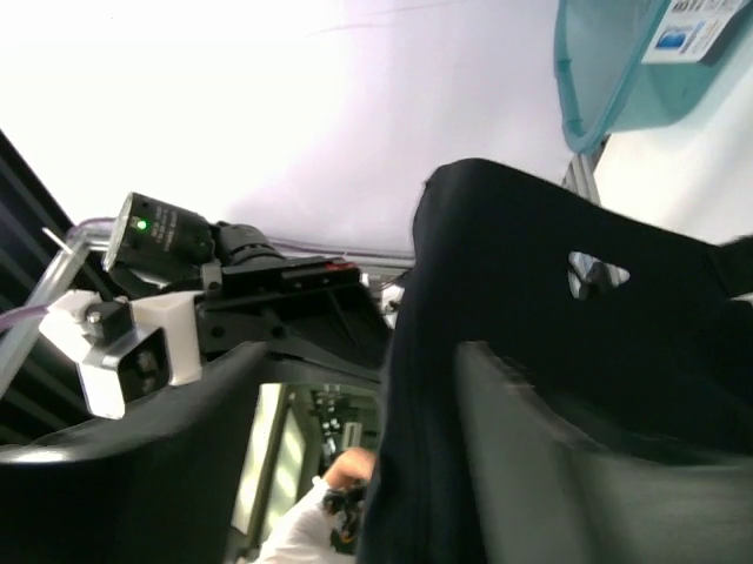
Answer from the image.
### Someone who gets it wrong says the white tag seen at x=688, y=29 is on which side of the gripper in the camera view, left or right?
left

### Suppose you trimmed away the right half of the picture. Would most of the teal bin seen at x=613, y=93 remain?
no

